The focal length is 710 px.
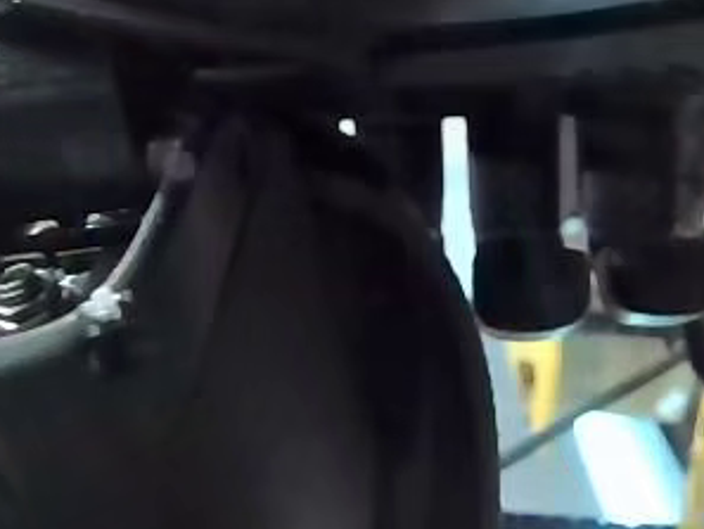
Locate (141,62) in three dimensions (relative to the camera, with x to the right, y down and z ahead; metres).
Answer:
(-0.019, -0.018, 0.065)

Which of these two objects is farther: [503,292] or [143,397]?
[503,292]

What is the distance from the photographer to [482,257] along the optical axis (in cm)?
12.4

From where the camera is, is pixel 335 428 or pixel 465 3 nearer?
pixel 465 3

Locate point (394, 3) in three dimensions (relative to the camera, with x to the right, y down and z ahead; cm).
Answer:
(0.3, -2.1, 5.8)

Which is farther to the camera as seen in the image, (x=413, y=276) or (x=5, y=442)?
(x=413, y=276)

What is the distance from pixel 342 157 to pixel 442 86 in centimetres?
1.5

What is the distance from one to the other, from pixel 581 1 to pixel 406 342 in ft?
0.155

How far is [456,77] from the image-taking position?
0.068m

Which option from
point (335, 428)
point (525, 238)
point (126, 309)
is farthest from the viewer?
point (525, 238)

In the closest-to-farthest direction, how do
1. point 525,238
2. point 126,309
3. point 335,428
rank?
point 126,309, point 335,428, point 525,238

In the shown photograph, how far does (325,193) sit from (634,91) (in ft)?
0.168

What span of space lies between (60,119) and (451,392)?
58 mm

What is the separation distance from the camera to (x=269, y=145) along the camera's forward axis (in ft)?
0.240

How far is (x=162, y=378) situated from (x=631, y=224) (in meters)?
0.090

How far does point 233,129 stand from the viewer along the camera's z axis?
6.8 cm

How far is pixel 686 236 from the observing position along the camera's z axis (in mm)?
120

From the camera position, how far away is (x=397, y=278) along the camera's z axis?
0.288ft

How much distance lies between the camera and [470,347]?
93 mm

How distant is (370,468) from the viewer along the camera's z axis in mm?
90

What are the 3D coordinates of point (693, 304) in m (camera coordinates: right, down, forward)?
(0.059, 0.007, 0.124)

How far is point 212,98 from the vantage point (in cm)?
7.0

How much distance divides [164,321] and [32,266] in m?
0.016
